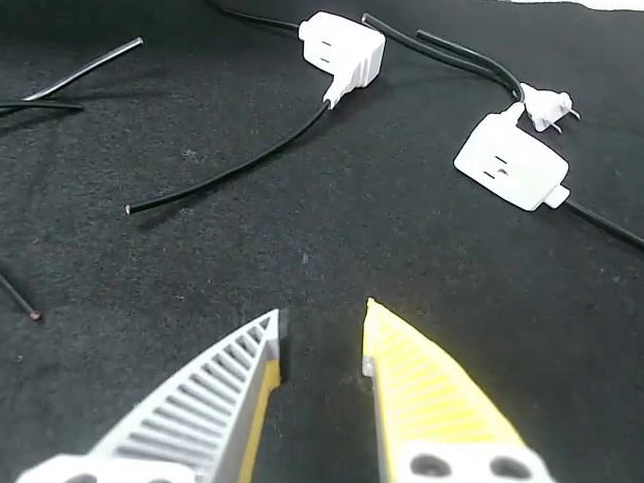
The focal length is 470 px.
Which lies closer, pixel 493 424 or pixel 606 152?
pixel 493 424

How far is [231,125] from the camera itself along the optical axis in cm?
25.7

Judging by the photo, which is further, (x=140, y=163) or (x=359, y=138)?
(x=359, y=138)

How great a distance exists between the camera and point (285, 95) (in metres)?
0.279

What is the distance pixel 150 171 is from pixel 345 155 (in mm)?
101

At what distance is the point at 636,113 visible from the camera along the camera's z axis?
317 millimetres

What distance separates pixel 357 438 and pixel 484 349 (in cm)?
6.7

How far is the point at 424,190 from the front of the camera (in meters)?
0.249

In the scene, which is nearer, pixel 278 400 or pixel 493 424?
pixel 493 424

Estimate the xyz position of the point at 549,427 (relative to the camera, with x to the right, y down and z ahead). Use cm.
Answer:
(8.7, 7.1, 18.3)

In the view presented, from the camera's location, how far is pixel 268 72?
290mm

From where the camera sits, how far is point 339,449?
168 mm

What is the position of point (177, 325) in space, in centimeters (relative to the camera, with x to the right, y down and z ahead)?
(-5.7, 3.3, 18.5)

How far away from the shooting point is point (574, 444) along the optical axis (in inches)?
7.13

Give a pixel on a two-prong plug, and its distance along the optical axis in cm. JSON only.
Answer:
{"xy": [544, 104], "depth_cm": 28.6}

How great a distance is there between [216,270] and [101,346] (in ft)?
0.175

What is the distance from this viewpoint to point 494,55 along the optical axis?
33.6cm

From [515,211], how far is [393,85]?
0.370ft
